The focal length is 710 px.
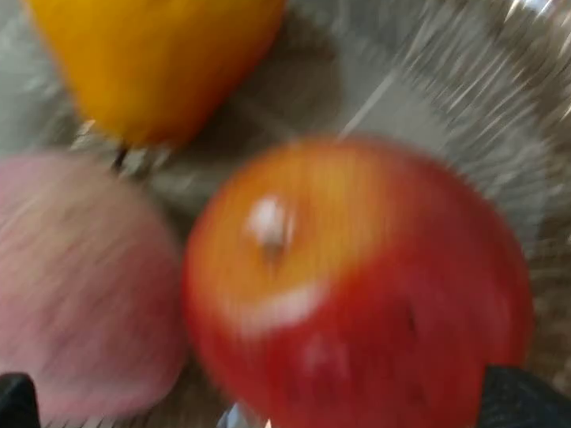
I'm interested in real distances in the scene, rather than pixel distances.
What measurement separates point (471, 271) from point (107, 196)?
0.09 m

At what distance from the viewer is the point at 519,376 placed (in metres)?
0.11

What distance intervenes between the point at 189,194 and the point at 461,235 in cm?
11.2

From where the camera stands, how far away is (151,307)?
0.582ft

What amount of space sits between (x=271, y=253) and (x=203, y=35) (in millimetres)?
68

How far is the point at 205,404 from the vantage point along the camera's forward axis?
219 millimetres

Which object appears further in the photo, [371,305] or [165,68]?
[165,68]

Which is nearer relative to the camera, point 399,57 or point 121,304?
point 121,304

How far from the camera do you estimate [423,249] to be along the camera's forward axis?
0.15 m

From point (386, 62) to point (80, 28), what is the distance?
0.10m

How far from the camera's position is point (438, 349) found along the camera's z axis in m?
0.15

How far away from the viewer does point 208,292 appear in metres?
0.17

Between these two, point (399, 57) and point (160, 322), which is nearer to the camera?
point (160, 322)

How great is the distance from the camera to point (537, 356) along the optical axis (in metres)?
0.20

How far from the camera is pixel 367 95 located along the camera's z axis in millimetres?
235

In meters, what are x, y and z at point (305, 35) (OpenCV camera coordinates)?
(0.006, -0.060, 0.245)

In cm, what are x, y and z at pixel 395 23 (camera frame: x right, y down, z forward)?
(3.4, -5.9, 22.9)

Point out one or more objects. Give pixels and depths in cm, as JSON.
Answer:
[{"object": "red apple", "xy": [358, 295], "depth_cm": 14.6}]
